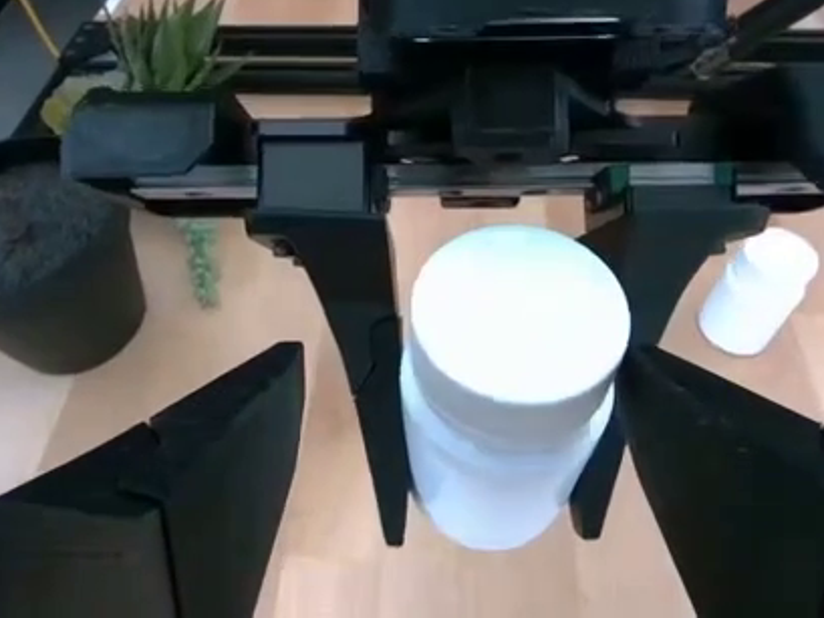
The dark pot seen at column 63, row 323 would end up on which side, right or left, if the picture were turned through 180°? Right.
If the photo were mistakenly rotated 180 degrees and then flipped top-to-bottom, which side of centre would the dark pot seen at column 63, row 323 be on, left or right? Right.
